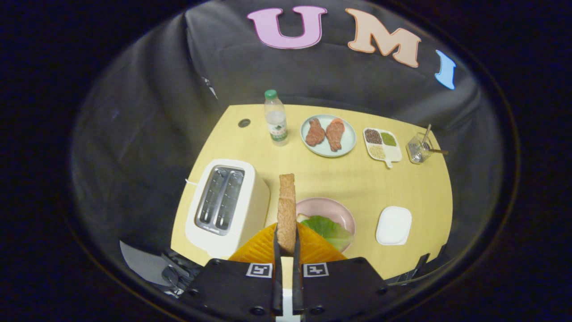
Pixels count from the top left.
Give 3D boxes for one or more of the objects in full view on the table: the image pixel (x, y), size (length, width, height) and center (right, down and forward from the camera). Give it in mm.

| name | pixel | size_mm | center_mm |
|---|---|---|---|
| light blue plate | [348, 140] | [216, 204, 25] | [156, -120, 522] |

